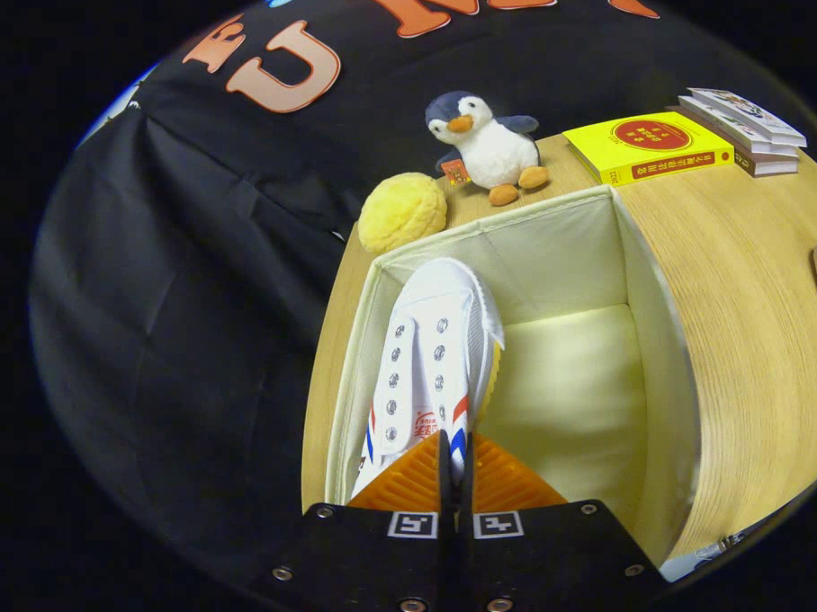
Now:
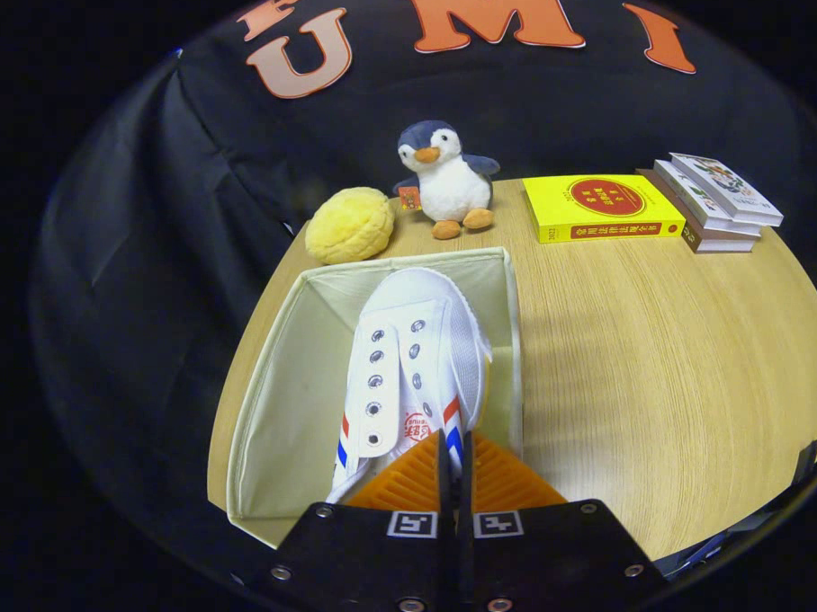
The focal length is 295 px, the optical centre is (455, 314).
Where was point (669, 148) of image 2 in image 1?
[685, 84]
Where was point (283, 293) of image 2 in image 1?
[355, 291]
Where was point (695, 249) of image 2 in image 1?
[753, 173]
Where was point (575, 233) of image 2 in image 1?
[636, 172]
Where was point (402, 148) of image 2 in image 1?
[432, 124]
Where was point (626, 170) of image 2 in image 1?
[657, 109]
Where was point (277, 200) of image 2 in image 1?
[318, 211]
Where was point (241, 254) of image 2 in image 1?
[296, 270]
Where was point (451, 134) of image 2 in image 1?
[477, 100]
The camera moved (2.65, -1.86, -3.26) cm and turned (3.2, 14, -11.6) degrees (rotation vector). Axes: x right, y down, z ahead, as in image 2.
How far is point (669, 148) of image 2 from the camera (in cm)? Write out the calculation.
In image 1: (685, 84)
Lens distortion: too large to triangulate
Estimated depth ≈ 47.6 cm
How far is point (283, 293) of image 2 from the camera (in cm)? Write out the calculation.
In image 1: (355, 291)
Lens distortion: too large to triangulate
Estimated depth ≈ 49.2 cm
